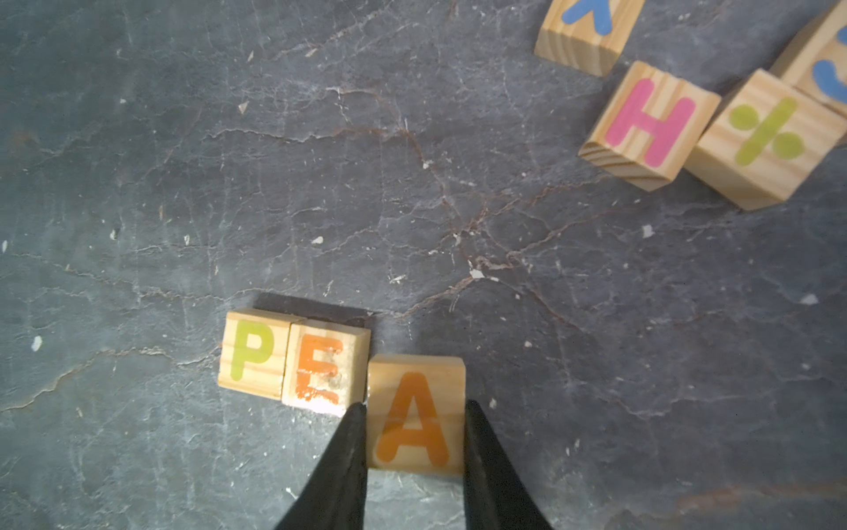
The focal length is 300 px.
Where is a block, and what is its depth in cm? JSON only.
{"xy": [414, 427], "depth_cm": 8.0}
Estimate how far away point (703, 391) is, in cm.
10.4
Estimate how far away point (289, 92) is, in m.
0.14
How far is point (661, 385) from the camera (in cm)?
10.7
